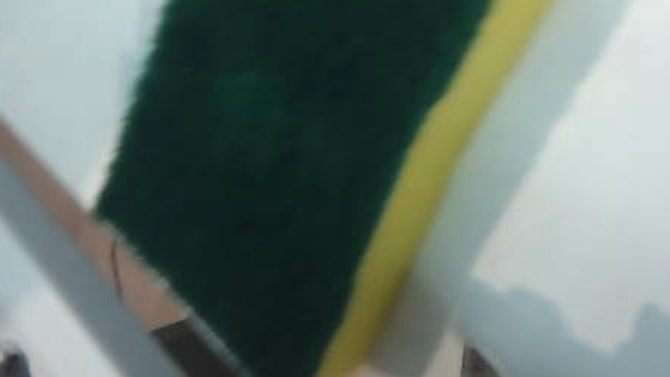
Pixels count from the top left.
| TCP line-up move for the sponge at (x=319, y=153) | 0.009m right, then 0.007m up |
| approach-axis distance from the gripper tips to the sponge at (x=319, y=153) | 0.037m |
